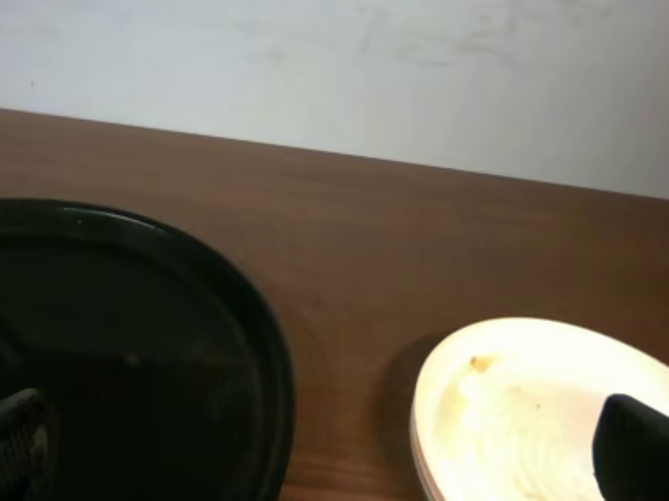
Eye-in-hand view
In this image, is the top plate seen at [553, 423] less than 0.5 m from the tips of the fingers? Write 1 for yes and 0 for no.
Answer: 1
